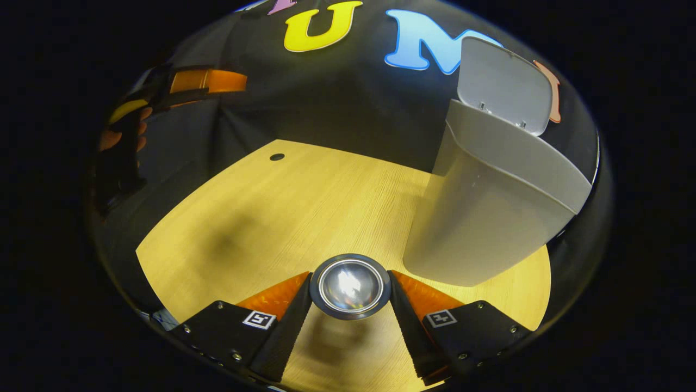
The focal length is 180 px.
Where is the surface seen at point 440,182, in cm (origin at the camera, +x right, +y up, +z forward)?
(10.9, 2.6, 18.9)

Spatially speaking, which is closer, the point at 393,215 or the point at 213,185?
the point at 393,215

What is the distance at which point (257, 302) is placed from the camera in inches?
3.22

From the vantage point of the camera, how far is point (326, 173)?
45.8cm

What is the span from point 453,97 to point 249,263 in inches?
24.18

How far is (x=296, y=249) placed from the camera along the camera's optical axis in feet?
0.95

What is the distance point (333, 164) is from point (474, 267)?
44.9 cm

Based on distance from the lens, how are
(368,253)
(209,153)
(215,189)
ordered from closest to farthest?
(368,253)
(215,189)
(209,153)

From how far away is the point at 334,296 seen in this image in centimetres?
11.0

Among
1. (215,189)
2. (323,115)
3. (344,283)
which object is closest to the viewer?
(344,283)

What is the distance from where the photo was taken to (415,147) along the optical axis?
45.9 centimetres

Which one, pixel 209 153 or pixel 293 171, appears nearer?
pixel 293 171

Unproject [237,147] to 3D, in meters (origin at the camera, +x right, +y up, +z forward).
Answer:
(-0.528, 0.285, 0.655)

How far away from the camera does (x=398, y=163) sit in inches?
20.68

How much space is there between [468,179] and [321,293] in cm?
16.4

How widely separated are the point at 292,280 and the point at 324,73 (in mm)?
553

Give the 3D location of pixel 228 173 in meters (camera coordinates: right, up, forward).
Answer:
(-0.385, 0.099, 0.448)

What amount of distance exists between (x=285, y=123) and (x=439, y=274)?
2.239 feet

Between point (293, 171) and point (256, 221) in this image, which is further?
point (293, 171)

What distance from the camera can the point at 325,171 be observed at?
1.531 feet

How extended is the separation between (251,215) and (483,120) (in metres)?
0.42

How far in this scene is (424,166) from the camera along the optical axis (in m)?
0.49

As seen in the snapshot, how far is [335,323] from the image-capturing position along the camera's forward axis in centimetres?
19.9
